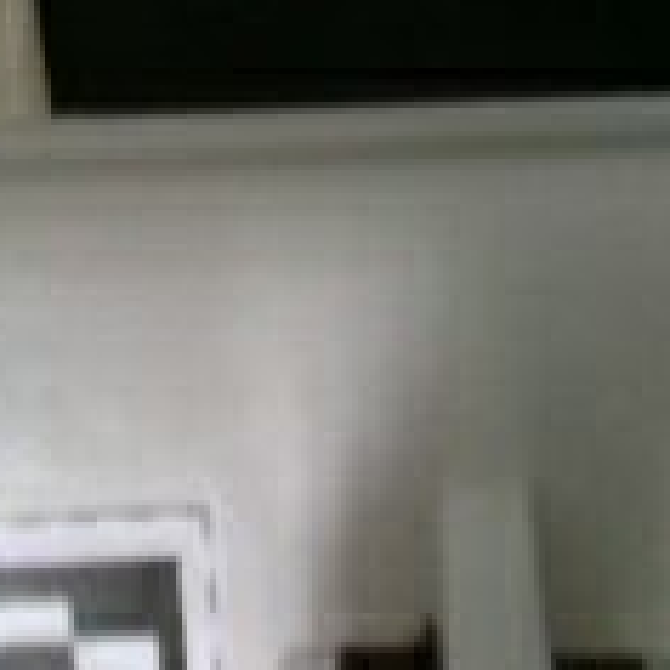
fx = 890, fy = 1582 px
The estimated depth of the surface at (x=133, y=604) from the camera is 3 inches.
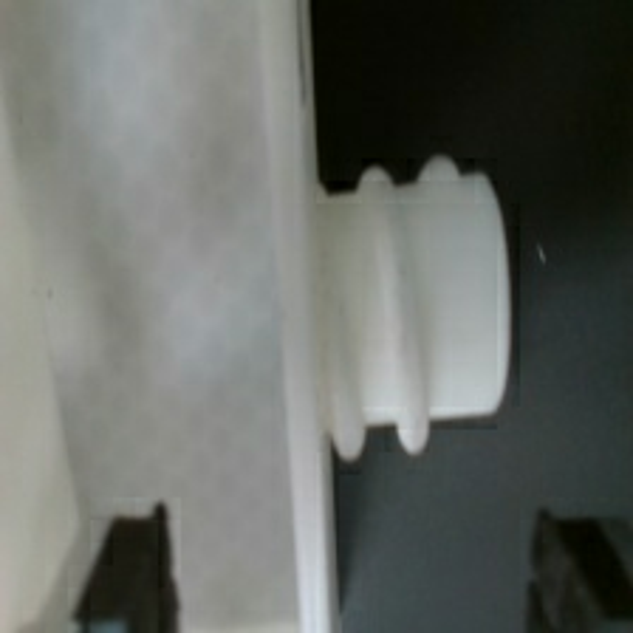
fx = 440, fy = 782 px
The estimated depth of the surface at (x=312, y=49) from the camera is 4 inches.
